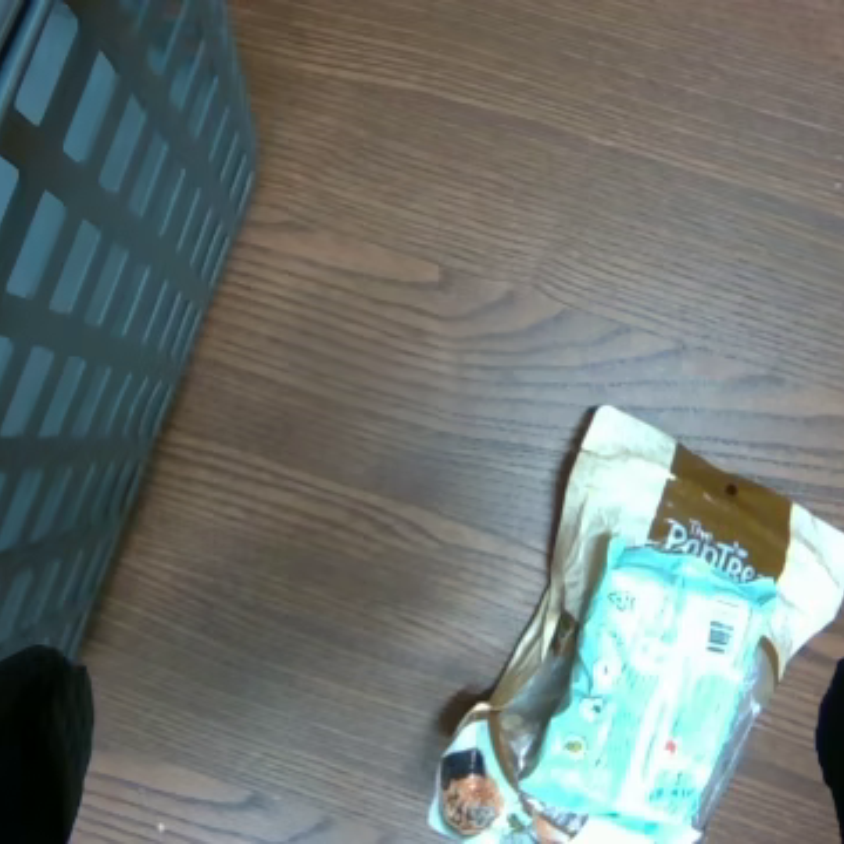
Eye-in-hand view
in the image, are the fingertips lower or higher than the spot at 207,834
higher

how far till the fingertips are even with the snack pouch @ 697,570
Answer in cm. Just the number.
21.2

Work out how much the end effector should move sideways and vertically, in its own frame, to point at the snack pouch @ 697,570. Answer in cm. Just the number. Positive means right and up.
(11.7, -14.1)

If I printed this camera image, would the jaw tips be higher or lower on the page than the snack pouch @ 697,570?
lower

